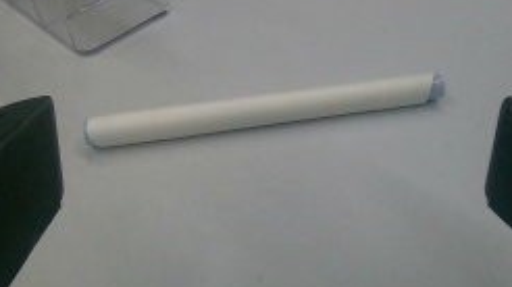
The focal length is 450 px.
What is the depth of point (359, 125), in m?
0.184
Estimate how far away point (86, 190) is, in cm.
16.6
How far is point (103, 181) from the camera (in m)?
0.169
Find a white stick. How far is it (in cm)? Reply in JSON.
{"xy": [263, 111], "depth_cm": 18.0}
